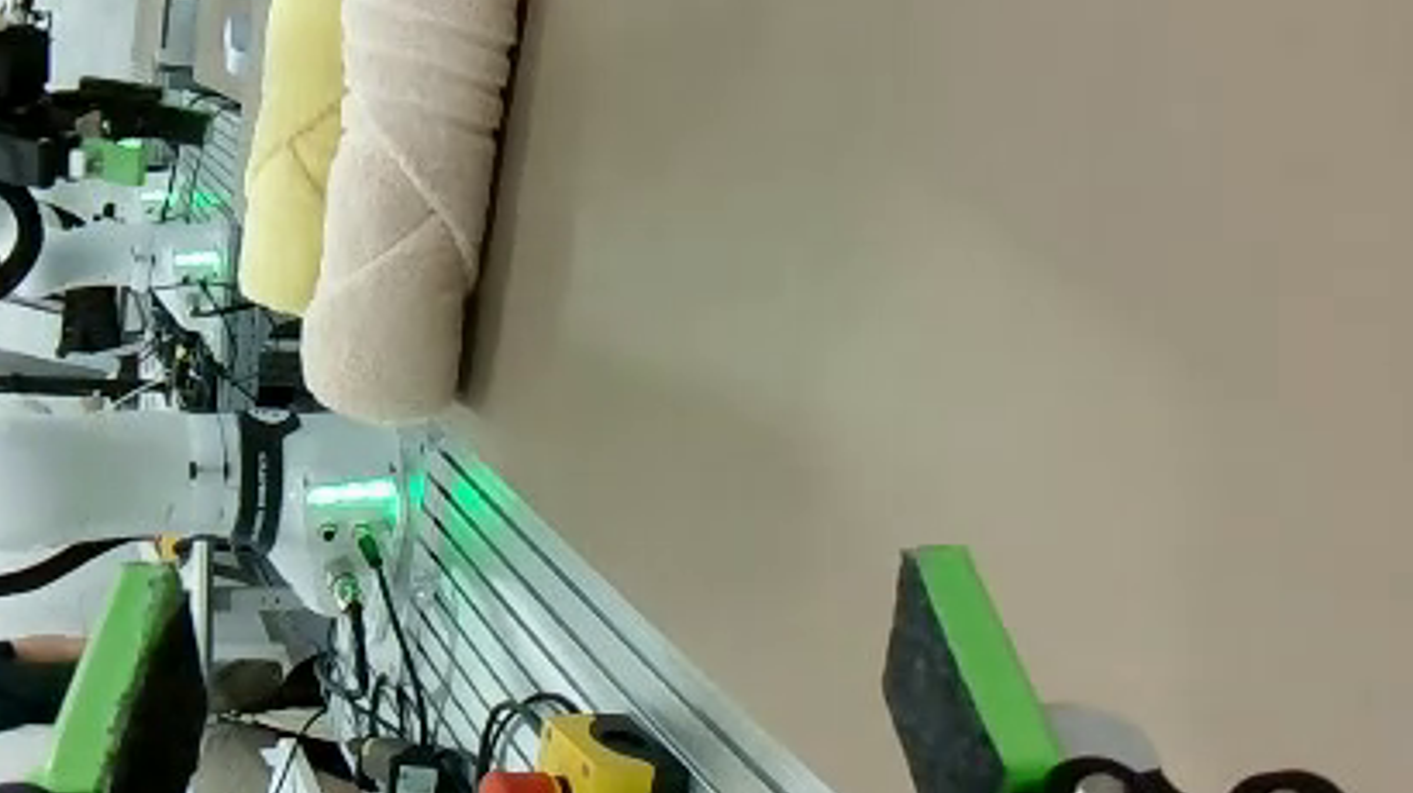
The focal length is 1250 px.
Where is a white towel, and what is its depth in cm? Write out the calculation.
Position in the image: (429, 18)
Edge pixels: (332, 169), (486, 192)
Apparent size = sqrt((486 - 332)^2 + (192 - 169)^2) = 156 px
Real size ≈ 6.9 cm
Depth = focal length * real size / apparent size = 1250 * 6.9 / 156 = 55.3 cm
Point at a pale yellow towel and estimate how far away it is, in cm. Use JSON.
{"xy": [305, 70], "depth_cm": 69.0}
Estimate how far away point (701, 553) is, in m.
0.389
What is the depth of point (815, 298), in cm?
34.6
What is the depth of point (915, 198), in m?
0.310
